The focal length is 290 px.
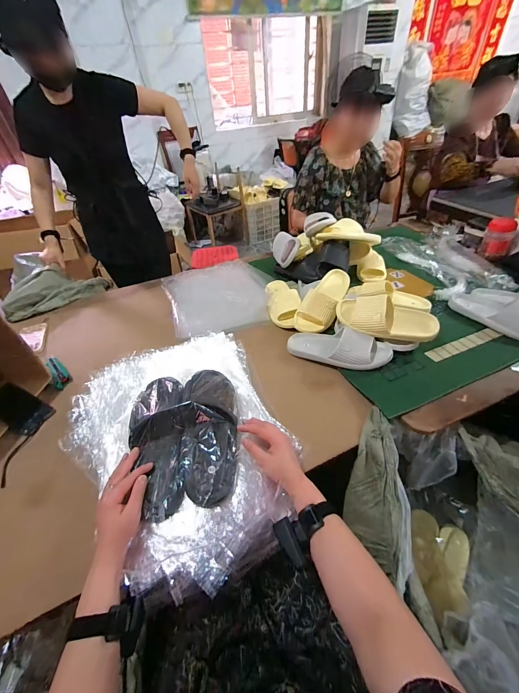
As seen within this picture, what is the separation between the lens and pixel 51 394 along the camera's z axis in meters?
0.723

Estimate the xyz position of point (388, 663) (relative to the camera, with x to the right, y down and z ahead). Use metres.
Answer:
(0.144, 0.354, 0.318)

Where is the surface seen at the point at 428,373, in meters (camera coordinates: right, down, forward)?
(0.424, 0.067, 0.717)

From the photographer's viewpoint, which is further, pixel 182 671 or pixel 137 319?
pixel 137 319

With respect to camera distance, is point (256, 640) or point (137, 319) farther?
point (137, 319)

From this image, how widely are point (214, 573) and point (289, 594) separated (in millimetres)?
186

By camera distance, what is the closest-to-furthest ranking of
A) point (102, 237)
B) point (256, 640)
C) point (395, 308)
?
point (256, 640) → point (395, 308) → point (102, 237)

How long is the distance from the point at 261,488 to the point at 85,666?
0.306 metres

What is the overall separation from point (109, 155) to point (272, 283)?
0.876 metres

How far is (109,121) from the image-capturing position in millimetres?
1100

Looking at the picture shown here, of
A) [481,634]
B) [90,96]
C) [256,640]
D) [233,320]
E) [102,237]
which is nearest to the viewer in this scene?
[481,634]

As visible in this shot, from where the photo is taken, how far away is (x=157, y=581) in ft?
1.426

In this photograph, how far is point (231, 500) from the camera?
0.498m

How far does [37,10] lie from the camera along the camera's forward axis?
0.783 m

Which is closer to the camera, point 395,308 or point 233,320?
point 395,308

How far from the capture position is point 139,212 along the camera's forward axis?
1.352 meters

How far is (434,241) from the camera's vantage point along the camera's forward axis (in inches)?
50.73

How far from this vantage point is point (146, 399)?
60.0 centimetres

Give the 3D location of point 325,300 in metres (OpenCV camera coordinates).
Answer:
(0.193, -0.134, 0.831)

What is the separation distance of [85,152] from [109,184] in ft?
0.424

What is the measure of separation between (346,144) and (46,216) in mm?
1377

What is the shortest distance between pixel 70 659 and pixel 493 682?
530 mm

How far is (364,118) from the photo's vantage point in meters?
1.264
